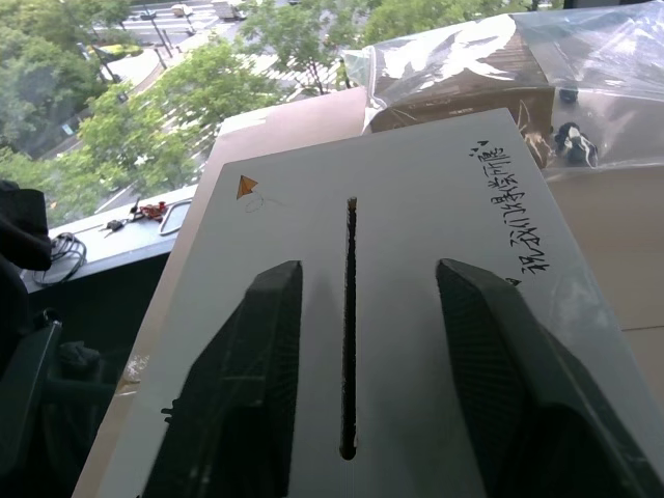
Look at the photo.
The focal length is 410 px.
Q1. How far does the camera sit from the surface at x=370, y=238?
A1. 13.0 cm

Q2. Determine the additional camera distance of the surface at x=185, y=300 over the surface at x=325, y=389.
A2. 3.6 cm

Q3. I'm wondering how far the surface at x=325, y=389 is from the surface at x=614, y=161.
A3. 25.9 cm

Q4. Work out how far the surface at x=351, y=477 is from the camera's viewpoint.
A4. 8.3 cm

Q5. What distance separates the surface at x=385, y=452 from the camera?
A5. 8.5 cm

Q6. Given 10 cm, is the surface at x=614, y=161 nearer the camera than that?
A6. no

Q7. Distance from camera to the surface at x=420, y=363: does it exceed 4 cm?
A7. yes

